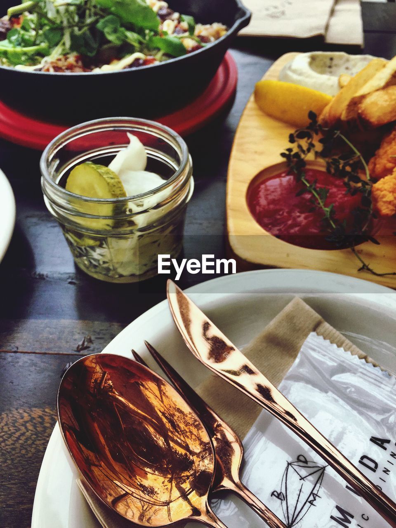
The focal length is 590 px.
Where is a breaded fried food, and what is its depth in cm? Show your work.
Location: (352, 90)
Opposite edges: (320, 122), (380, 58)
Apparent span = sqrt((380 - 320)^2 + (122 - 58)^2) = 88 px
Actual span: about 5.0 cm
Depth = focal length * actual span / apparent span = 590 * 5.0 / 88 = 33.5 cm
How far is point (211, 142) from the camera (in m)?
0.38
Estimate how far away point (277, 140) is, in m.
0.36
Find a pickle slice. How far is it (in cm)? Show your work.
Location: (95, 188)
Opposite edges: (90, 161), (101, 229)
Apparent span = sqrt((101 - 90)^2 + (229 - 161)^2) = 69 px
Actual span: about 3.1 cm
Depth = focal length * actual span / apparent span = 590 * 3.1 / 69 = 26.5 cm
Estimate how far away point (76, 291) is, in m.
0.30
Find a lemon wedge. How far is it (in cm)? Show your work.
Location: (289, 101)
Opposite edges: (254, 95), (324, 107)
Apparent span = sqrt((324 - 254)^2 + (107 - 95)^2) = 71 px
Actual span: about 4.4 cm
Depth = focal length * actual span / apparent span = 590 * 4.4 / 71 = 36.6 cm
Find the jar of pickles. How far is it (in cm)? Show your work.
Location: (119, 195)
Opposite edges: (105, 119), (133, 281)
Apparent span = sqrt((133 - 105)^2 + (281 - 119)^2) = 164 px
Actual span: about 7.8 cm
Depth = focal length * actual span / apparent span = 590 * 7.8 / 164 = 28.1 cm
